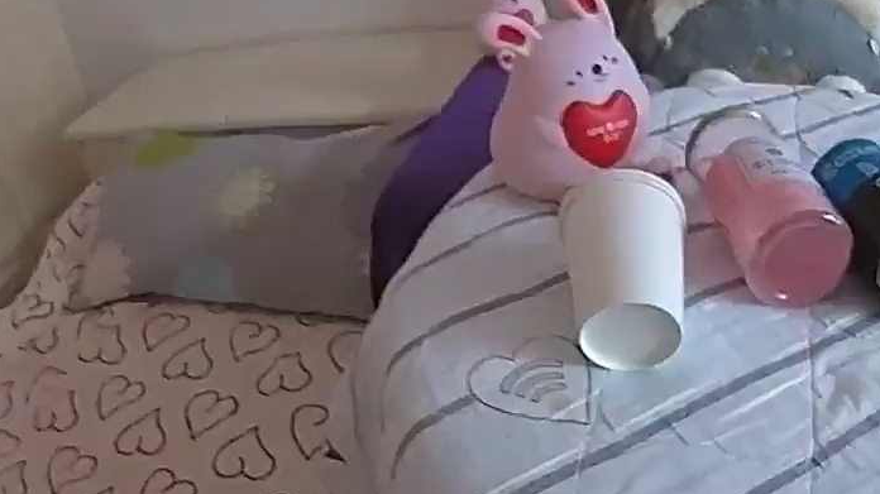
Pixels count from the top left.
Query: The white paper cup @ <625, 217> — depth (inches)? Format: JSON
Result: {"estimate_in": 15.6}
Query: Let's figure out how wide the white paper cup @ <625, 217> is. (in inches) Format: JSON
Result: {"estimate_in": 2.3}
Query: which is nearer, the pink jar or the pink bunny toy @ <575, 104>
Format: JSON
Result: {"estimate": "pink jar"}
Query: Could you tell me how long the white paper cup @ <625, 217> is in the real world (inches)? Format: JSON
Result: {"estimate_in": 4.3}
